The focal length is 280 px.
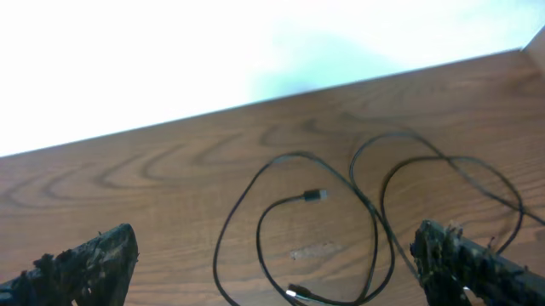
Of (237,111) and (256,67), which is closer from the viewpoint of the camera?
(256,67)

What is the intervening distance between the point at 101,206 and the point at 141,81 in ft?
0.818

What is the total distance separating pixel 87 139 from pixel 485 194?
0.756 metres

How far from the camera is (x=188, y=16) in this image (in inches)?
14.78

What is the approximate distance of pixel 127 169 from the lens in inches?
21.34

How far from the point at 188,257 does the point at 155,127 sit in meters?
0.278

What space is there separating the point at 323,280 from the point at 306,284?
0.026 m

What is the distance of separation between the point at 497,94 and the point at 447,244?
1.925ft

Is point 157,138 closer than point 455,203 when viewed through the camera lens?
No

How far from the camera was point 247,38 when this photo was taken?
0.425 metres

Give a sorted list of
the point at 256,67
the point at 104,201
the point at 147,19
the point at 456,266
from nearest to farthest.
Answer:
the point at 456,266, the point at 147,19, the point at 256,67, the point at 104,201

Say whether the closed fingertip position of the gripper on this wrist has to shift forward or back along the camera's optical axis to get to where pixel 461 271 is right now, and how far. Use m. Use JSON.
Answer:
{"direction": "back", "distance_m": 0.022}

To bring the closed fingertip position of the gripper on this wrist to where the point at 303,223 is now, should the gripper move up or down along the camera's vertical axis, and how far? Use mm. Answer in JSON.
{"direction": "down", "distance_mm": 83}

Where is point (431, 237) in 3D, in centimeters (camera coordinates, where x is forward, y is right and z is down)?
(8.5, 5.0, 2.7)

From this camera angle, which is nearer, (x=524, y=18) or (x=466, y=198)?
(x=466, y=198)

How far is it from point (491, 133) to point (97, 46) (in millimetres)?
652

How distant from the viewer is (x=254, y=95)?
0.548 metres

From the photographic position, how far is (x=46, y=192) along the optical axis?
544mm

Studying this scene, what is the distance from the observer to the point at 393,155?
19.11 inches

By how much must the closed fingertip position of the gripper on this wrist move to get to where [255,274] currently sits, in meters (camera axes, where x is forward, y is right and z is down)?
(0.339, -0.023, 0.158)

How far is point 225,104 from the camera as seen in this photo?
1.815 feet

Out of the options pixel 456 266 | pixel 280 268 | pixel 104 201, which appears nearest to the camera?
pixel 456 266

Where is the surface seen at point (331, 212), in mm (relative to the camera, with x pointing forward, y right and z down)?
(458, 102, 100)

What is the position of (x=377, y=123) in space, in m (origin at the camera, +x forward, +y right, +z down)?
(0.516, 0.201, -0.053)

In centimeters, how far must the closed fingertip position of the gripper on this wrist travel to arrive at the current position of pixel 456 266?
5.5

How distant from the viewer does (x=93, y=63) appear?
16.26 inches

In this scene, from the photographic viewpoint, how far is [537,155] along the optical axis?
45.4cm
